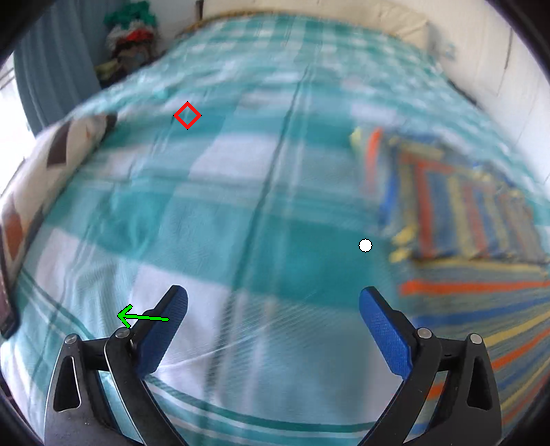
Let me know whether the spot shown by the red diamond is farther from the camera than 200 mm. Yep
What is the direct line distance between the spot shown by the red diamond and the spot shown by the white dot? 290 mm
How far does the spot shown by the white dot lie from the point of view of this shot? 145 mm
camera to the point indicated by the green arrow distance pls 113 mm
